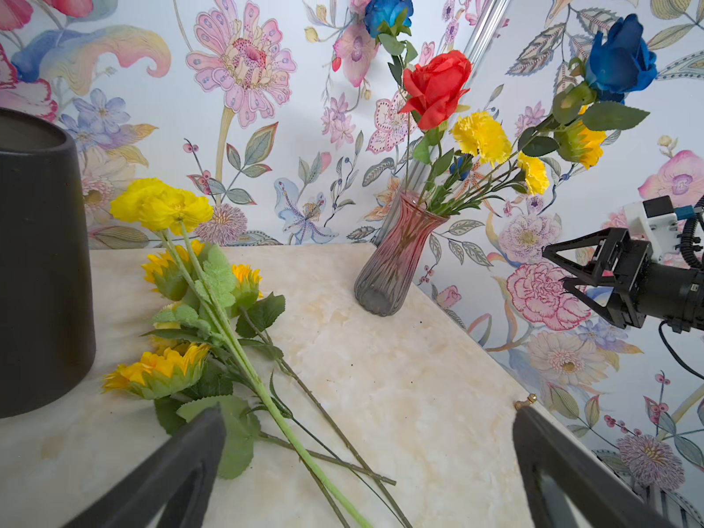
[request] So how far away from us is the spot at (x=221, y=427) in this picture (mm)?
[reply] 99 millimetres
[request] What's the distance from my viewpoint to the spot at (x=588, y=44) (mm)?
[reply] 533 millimetres
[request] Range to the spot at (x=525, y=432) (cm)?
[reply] 8.7 centimetres
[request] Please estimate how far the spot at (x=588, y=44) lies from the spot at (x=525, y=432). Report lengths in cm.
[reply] 74.8 centimetres
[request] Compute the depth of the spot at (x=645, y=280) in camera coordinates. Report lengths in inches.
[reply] 12.2 inches
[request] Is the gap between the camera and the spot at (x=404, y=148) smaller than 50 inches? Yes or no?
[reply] Yes
